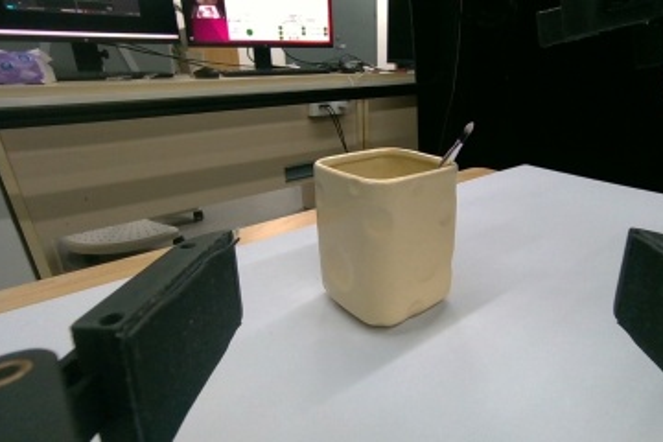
[INFO] the cream square cup physical width: 9.6 cm
[INFO] camera depth of the cream square cup: 23.6 cm
[INFO] the cream square cup maximum length: 13.7 cm
